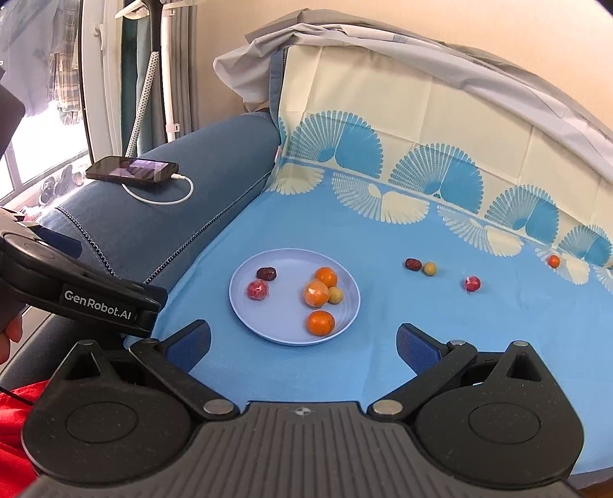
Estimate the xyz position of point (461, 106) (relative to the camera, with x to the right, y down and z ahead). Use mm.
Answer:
(414, -399, 596)

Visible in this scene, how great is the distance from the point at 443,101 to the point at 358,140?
0.26m

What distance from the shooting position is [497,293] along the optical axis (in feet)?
1.61

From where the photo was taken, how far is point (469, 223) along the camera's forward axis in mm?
690

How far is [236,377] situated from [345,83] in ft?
2.39

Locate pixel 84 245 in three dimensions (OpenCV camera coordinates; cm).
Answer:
(-28.0, -1.5, 28.6)

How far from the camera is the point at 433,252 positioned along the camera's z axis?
0.58 m

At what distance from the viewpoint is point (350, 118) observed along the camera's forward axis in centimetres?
69.9

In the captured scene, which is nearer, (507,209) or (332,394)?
(332,394)

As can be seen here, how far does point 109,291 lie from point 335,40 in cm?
79.6

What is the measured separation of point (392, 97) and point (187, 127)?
81.1 centimetres

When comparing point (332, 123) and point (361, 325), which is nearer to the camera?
point (361, 325)

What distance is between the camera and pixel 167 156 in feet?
1.55

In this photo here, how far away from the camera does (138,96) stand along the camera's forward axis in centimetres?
71.4

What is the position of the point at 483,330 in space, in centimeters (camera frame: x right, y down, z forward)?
(31.2, 12.8, 41.9)

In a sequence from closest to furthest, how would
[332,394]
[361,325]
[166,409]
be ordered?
1. [166,409]
2. [332,394]
3. [361,325]

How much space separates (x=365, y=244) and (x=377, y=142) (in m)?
0.32

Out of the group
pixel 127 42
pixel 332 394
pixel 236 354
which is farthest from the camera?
pixel 127 42

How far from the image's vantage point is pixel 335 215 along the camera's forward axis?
66.3 cm

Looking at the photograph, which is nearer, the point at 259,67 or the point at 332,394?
the point at 332,394

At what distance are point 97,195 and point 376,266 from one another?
0.50 meters

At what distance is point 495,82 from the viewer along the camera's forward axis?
0.52 meters

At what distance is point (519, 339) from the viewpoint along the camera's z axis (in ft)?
1.31
